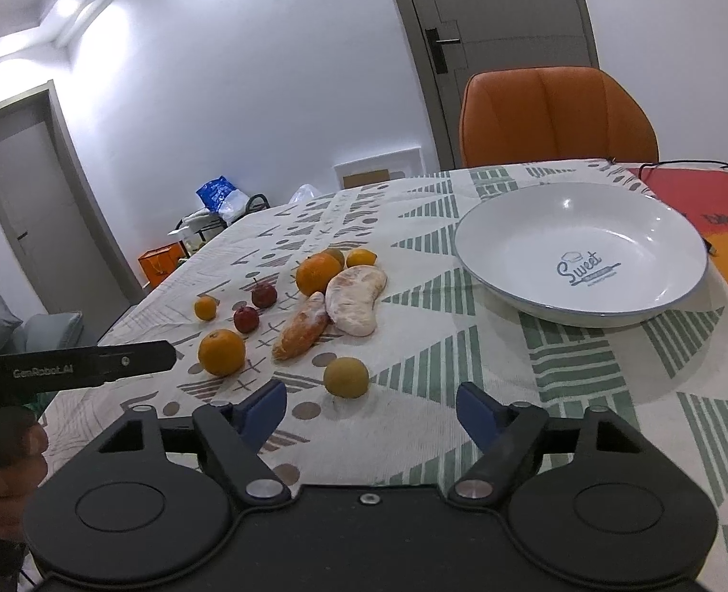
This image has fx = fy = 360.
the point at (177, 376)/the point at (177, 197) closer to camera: the point at (177, 376)
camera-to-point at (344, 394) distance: 0.215 m
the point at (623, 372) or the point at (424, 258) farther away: the point at (424, 258)
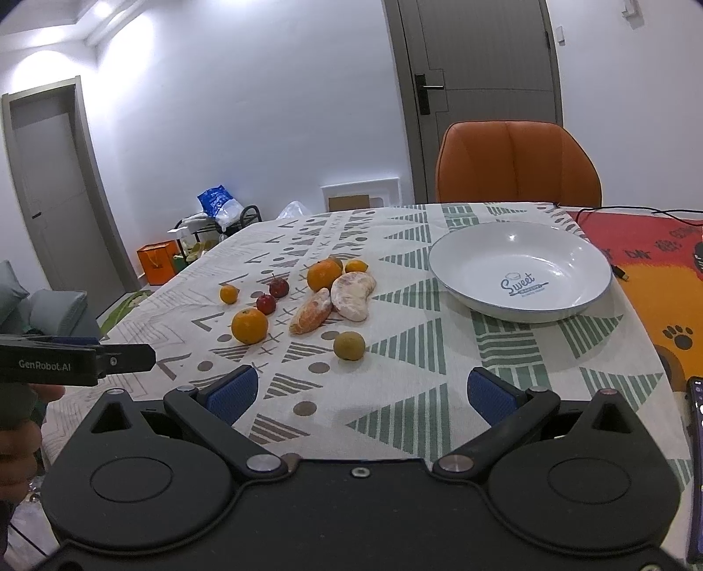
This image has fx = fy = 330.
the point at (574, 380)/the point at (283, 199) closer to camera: the point at (574, 380)
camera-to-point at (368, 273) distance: 0.420 m
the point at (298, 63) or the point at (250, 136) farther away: the point at (250, 136)
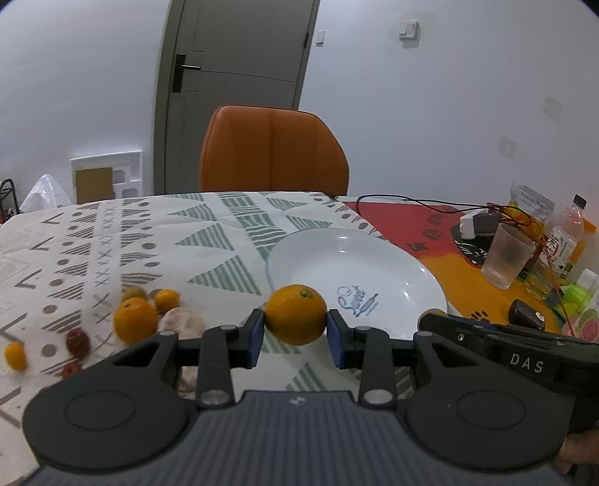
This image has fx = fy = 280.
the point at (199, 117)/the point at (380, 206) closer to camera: the point at (380, 206)
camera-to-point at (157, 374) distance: 0.064 m
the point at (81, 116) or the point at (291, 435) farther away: the point at (81, 116)
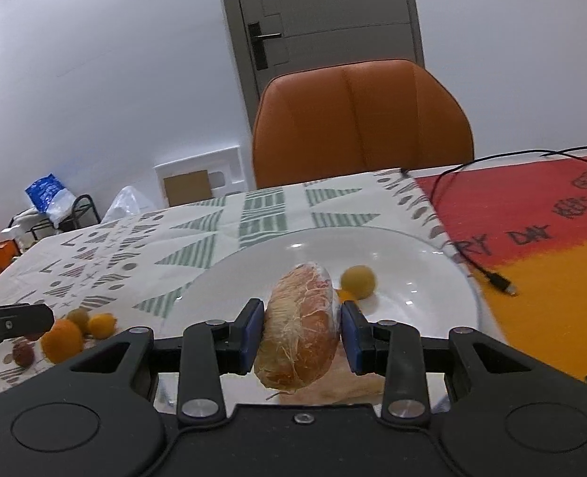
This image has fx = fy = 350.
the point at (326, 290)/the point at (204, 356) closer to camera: the point at (204, 356)
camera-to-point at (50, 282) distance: 0.402 m
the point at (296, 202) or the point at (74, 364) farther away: the point at (296, 202)
